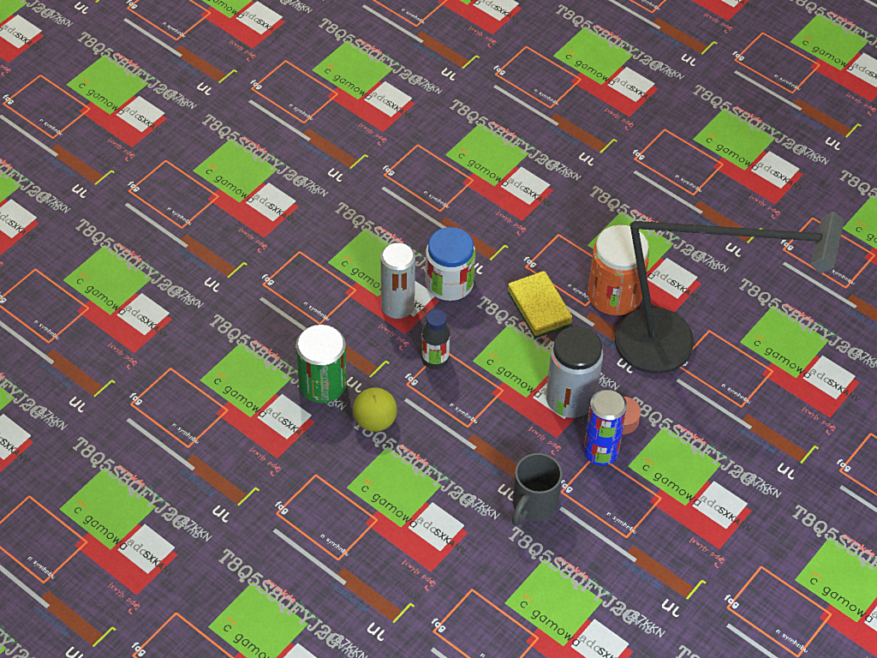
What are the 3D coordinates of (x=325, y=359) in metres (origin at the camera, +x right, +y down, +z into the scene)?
(-0.169, 0.045, 2.895)

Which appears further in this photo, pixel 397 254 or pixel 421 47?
pixel 421 47

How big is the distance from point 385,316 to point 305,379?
206 mm

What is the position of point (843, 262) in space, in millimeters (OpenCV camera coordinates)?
(656, -108, 3160)

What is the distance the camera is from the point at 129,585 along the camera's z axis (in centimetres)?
279.2

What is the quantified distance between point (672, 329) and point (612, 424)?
0.286 m

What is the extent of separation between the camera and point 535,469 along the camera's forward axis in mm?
2874

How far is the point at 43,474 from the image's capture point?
289.8cm

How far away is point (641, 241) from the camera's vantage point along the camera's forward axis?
3009 millimetres

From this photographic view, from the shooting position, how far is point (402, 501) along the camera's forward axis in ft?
9.456

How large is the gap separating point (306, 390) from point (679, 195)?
73.1 cm

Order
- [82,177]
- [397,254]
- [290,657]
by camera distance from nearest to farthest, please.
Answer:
[290,657] < [397,254] < [82,177]

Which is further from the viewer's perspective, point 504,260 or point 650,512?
point 504,260

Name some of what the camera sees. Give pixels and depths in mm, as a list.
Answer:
- can (321, 363): 2893 mm
- jar (574, 371): 2872 mm

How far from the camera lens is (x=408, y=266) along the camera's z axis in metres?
2.973

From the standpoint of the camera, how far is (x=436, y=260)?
9.925 feet

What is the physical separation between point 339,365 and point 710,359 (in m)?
0.586

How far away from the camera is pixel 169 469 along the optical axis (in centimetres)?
290.7
